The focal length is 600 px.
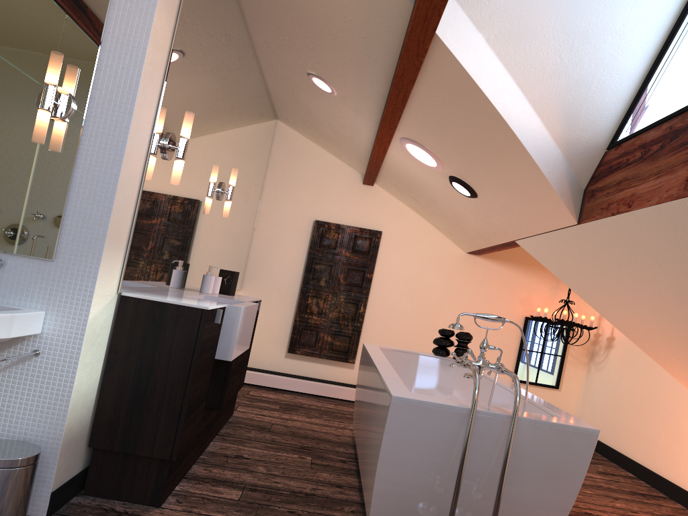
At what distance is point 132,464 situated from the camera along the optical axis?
2472mm

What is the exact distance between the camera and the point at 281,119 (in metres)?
5.61

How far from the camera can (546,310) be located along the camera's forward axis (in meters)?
5.23

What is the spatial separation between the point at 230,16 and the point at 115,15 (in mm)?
1159

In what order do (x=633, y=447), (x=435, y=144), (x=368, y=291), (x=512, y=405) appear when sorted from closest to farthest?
(x=512, y=405), (x=435, y=144), (x=633, y=447), (x=368, y=291)

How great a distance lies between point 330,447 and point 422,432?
1.71m

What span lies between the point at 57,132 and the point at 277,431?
8.13ft

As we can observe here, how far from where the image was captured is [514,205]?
357 centimetres

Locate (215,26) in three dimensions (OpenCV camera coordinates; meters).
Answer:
(-0.65, -1.30, 3.03)

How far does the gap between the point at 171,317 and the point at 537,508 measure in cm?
165

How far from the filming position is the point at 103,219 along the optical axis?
7.23ft

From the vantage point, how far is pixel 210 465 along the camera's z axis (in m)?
3.10

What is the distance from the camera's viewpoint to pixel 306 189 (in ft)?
18.7

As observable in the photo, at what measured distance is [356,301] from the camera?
5633 mm

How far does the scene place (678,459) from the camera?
13.3 ft

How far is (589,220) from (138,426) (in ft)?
7.64

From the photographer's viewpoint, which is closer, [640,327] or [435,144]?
[640,327]

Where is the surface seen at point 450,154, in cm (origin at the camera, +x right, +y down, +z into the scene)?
(64, -76, 356)

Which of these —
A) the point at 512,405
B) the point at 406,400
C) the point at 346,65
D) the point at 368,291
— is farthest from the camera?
the point at 368,291

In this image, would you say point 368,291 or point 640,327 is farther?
point 368,291

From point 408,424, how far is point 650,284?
134 cm

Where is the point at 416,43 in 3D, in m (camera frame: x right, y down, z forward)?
(0.30, -0.97, 2.42)

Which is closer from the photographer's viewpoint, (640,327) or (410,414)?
(410,414)
